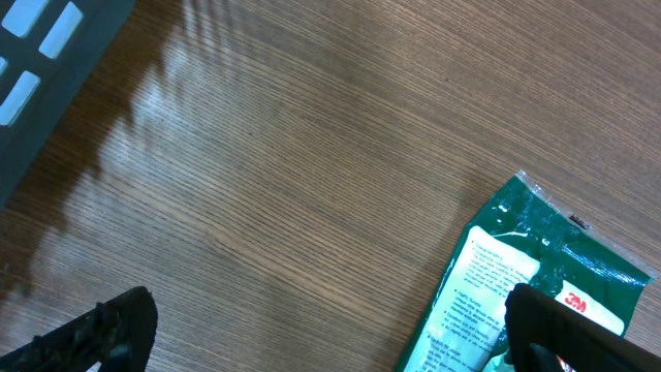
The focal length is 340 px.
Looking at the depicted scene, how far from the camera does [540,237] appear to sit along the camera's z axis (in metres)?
0.228

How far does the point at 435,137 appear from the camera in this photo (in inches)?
9.30

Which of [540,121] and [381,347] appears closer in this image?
[381,347]

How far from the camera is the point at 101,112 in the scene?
0.204m

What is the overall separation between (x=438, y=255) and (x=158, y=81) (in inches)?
8.52

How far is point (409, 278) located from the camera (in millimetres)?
225

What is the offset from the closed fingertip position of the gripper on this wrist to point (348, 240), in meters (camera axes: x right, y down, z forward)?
(0.012, 0.001, 0.125)

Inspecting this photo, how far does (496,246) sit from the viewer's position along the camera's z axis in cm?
22.3

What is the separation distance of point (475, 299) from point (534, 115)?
0.470 ft

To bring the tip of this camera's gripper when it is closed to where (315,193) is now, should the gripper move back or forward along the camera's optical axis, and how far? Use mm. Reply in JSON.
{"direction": "forward", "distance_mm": 125}

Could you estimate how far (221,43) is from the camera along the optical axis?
0.717 ft

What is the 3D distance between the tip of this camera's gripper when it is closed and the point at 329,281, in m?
0.125

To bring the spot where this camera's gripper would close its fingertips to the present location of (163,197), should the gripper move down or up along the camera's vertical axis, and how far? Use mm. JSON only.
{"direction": "up", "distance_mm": 27}

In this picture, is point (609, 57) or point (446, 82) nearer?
point (446, 82)

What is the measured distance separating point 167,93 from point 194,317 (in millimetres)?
140

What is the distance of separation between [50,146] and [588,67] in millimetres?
379

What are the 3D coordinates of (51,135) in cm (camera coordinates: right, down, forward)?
(-16.8, -3.0, 19.9)

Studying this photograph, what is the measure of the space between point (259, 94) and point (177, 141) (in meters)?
0.060

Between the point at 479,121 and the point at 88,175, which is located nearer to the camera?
the point at 88,175

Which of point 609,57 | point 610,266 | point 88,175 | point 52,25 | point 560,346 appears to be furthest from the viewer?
point 609,57

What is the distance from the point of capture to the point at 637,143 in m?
0.260

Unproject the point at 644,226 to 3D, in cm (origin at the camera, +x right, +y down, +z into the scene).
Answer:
(24.2, 3.1, 25.6)

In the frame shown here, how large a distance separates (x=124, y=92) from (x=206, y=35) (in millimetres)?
63

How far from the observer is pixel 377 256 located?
223mm

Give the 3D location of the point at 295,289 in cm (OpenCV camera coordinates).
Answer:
(-2.3, 6.5, 21.3)

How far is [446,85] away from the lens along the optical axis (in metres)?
0.240

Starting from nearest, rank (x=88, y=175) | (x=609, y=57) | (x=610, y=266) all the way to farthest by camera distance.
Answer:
(x=88, y=175)
(x=610, y=266)
(x=609, y=57)
